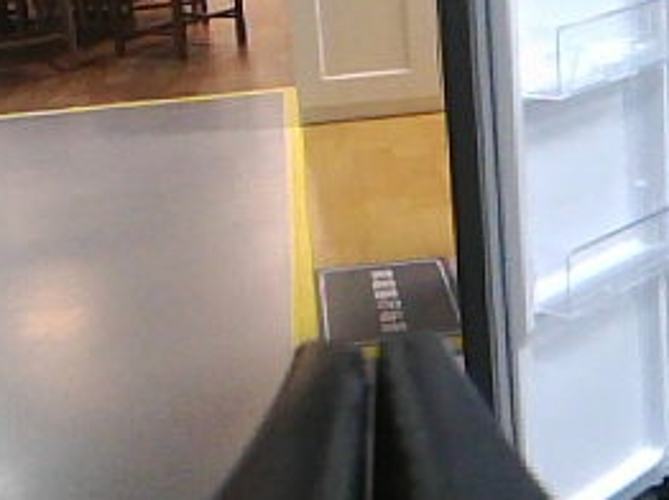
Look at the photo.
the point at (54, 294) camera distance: 285.6 centimeters
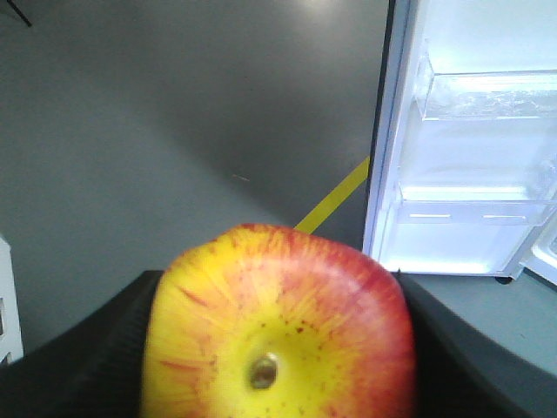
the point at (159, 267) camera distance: 128.4 centimeters
